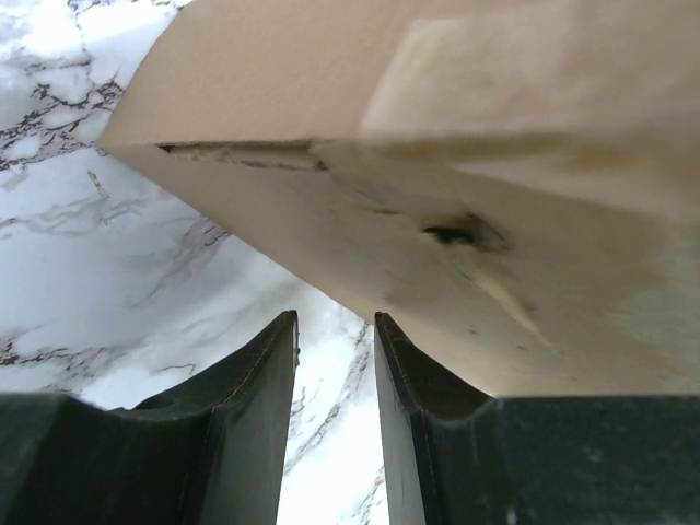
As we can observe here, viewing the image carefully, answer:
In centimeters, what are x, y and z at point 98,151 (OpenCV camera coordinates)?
(-8.5, -3.9, 14.1)

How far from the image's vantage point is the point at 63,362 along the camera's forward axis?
0.479 ft

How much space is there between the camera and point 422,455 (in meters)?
0.053

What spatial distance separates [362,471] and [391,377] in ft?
0.681

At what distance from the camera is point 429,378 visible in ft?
0.288

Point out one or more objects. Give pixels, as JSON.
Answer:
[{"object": "box", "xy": [438, 131]}]

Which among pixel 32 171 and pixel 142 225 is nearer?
pixel 32 171

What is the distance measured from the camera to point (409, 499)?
6.6 cm

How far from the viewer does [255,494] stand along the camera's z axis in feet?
0.278

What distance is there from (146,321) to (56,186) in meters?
0.056

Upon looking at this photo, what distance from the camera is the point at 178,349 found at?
6.82 inches

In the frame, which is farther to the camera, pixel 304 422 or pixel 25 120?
pixel 304 422

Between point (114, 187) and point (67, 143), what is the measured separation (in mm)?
19

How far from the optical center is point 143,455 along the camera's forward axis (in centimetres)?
4.7

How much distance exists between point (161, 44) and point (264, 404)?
0.123 metres

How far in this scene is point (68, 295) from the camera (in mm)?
143

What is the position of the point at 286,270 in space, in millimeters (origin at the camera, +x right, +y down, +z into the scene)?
(-32, 1, 202)

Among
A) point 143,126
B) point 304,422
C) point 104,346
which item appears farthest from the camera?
point 304,422
